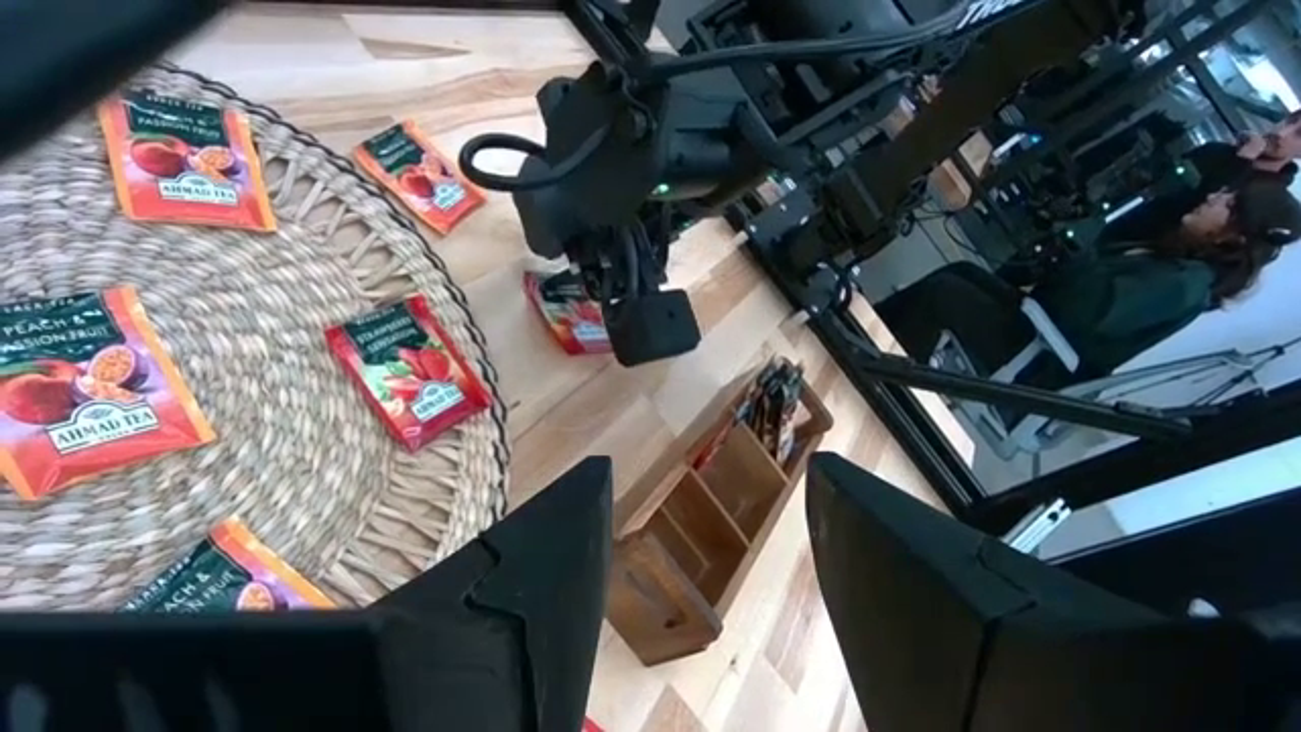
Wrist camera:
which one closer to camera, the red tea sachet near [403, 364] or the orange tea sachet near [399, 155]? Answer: Pretty sure it's the red tea sachet.
